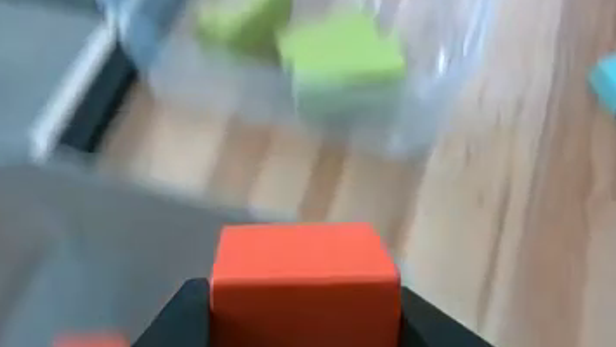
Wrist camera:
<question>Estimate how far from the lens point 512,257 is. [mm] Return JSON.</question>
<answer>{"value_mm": 291}</answer>
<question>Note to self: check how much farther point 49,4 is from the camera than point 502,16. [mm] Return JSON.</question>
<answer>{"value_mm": 1174}</answer>
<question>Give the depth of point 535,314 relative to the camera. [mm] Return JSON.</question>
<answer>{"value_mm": 275}</answer>
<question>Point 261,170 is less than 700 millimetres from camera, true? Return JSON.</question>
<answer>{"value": true}</answer>
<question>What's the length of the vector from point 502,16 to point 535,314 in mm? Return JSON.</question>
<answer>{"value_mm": 201}</answer>
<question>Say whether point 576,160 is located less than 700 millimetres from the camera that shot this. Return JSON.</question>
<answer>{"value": true}</answer>
